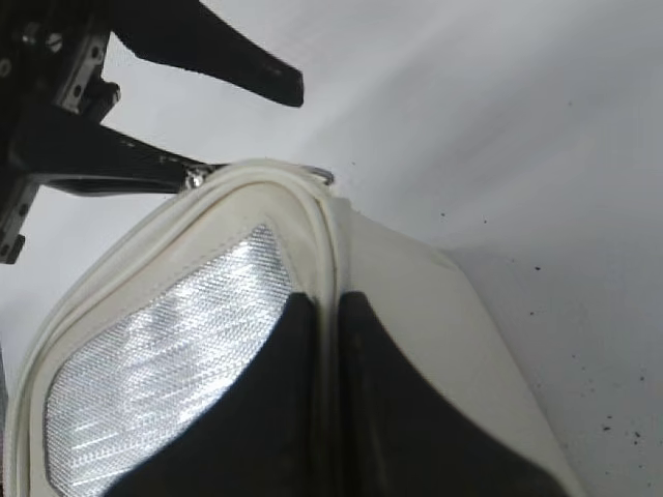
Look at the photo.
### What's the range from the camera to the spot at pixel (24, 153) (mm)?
154 millimeters, roughly.

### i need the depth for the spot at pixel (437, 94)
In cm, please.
It's about 25.9 centimeters away.

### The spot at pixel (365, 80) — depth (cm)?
Around 28.6 centimeters.

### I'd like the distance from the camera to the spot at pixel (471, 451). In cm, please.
The spot at pixel (471, 451) sits about 6.2 centimeters away.

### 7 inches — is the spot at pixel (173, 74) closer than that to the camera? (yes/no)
No.

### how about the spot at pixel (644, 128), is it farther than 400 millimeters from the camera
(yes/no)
No.

